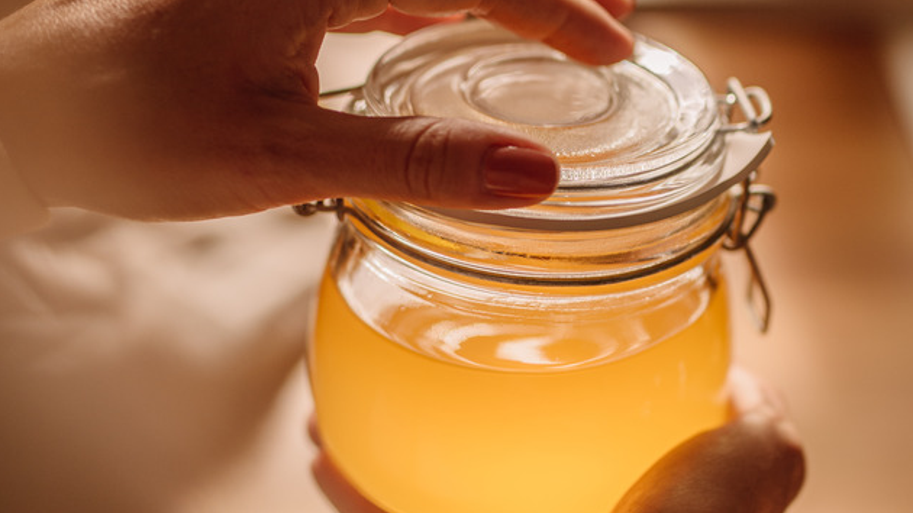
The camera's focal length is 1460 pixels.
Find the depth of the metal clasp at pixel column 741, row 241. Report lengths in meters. 0.370 m
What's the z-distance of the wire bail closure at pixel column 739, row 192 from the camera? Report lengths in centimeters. 37.4 cm
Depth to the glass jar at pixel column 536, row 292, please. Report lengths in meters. 0.343 m
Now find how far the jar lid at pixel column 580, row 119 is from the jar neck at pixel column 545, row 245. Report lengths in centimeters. 3.4 cm
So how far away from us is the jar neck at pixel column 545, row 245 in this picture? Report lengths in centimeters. 33.1 cm
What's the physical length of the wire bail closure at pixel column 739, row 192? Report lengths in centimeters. 12.2 cm
